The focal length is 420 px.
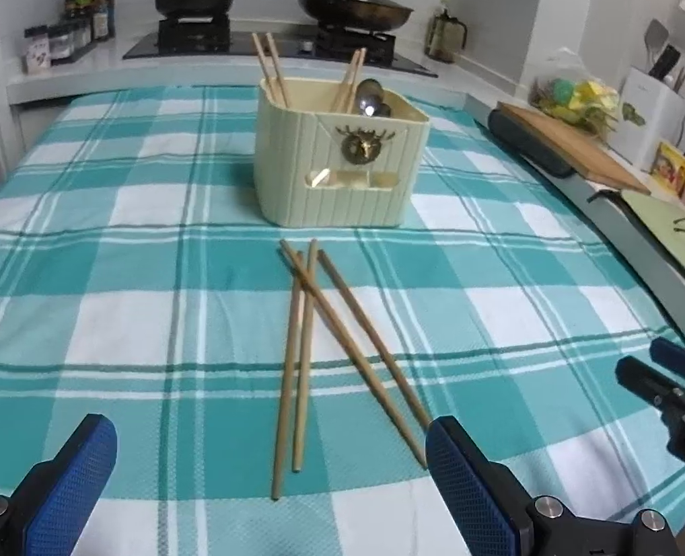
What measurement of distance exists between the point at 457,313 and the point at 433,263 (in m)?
0.069

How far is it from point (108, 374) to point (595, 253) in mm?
617

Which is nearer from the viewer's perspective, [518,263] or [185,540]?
[185,540]

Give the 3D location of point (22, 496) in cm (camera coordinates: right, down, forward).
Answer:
(-6.4, 4.5, 5.7)

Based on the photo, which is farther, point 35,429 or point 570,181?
point 570,181

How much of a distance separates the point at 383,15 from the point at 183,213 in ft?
2.724

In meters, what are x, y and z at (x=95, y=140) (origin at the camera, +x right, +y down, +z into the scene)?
(-0.354, -0.212, 0.513)

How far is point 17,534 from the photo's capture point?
0.048 m

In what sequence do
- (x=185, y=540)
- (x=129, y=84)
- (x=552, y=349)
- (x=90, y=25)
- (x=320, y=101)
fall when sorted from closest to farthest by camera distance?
(x=185, y=540)
(x=552, y=349)
(x=320, y=101)
(x=129, y=84)
(x=90, y=25)

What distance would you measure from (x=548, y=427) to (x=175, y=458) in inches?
10.78

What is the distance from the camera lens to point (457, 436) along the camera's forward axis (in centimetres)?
10.2

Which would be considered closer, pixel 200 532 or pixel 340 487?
pixel 200 532

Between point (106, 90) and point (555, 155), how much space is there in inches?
33.58

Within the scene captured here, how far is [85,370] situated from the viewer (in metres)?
0.241

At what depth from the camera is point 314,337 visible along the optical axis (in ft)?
1.019

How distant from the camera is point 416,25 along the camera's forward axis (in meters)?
1.280

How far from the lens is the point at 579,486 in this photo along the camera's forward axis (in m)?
0.246

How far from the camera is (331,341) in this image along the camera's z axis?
31.0 centimetres

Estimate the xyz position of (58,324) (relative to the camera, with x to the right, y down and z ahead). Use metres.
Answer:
(-0.216, 0.033, 0.263)

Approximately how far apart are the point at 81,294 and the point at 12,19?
77.8 cm

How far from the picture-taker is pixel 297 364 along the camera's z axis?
28.6 centimetres

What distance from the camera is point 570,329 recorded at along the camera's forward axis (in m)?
0.384

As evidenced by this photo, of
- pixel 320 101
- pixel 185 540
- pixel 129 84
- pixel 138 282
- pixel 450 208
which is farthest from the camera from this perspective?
pixel 129 84
